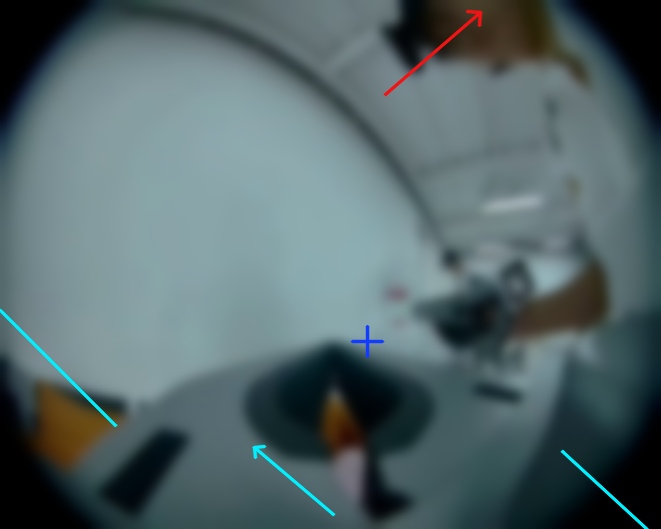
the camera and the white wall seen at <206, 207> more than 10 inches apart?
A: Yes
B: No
A
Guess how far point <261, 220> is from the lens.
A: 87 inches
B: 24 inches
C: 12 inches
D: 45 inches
B
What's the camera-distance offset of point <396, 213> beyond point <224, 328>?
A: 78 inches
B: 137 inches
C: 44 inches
C
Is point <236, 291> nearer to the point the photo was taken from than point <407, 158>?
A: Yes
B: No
A
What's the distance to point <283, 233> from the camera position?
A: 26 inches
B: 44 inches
A
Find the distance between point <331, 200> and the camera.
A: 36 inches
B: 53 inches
A
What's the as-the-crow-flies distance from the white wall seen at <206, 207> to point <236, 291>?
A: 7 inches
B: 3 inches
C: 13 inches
C
